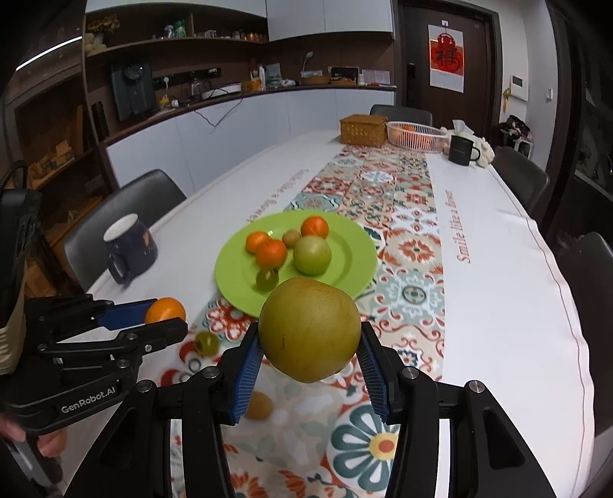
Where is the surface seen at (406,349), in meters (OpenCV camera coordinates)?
(0.100, 0.090, 0.220)

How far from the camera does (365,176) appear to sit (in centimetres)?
55.2

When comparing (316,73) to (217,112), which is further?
(316,73)

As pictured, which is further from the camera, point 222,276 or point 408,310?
point 222,276

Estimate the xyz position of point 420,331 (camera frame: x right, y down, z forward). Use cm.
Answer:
(12.1, 7.5, 23.4)

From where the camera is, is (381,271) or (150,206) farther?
(150,206)

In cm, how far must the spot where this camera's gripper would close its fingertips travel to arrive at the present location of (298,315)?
4.6

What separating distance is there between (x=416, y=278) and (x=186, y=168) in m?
1.162

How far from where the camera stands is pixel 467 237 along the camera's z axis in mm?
351

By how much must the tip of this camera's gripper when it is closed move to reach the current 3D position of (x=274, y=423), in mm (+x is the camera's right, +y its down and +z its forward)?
(-33, 106, 46)

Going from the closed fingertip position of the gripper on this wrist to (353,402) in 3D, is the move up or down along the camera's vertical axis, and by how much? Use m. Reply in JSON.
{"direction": "down", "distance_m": 0.090}

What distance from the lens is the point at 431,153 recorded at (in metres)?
0.724

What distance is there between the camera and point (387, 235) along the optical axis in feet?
1.194

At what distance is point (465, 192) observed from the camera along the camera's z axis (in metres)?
0.485

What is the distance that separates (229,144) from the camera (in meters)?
1.228

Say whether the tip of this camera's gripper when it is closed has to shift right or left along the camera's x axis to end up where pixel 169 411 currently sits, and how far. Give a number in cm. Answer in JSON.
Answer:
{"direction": "left", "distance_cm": 4.9}

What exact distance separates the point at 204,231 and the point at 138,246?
0.137 meters

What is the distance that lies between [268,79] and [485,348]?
2427 millimetres

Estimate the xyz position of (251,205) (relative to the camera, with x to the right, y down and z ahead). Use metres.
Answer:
(-0.121, -0.122, 0.473)

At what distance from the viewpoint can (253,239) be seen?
0.327m

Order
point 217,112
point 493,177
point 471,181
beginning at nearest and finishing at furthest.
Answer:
point 471,181 → point 493,177 → point 217,112

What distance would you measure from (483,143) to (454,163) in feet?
0.733

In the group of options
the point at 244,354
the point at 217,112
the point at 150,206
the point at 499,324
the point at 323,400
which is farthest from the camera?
the point at 217,112

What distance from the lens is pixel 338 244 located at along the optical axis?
1.125 feet

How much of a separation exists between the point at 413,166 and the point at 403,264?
1.457 ft

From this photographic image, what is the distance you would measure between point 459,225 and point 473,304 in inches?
7.67

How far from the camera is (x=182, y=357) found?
0.742ft
